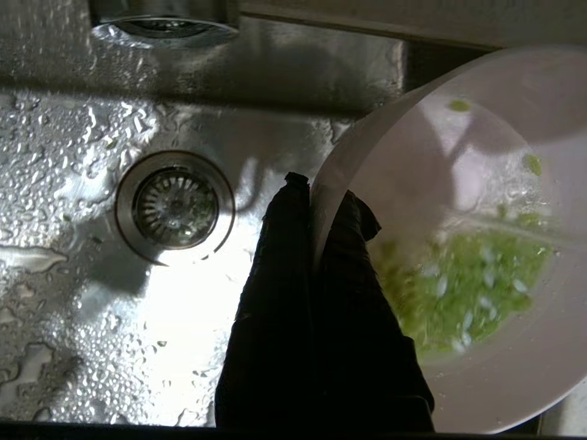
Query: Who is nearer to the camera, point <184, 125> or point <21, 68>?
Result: Point <21, 68>, by the look of it.
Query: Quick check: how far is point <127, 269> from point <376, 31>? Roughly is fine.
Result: 318 millimetres
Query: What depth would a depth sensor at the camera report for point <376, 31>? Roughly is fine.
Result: The camera is 221 millimetres from point <376, 31>.
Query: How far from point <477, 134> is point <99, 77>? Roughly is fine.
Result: Looks like 302 millimetres.
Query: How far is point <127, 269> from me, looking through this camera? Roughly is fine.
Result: Its depth is about 397 millimetres.
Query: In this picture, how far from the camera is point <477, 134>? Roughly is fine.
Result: About 169 millimetres.
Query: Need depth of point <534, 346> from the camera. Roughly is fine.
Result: Roughly 182 millimetres.
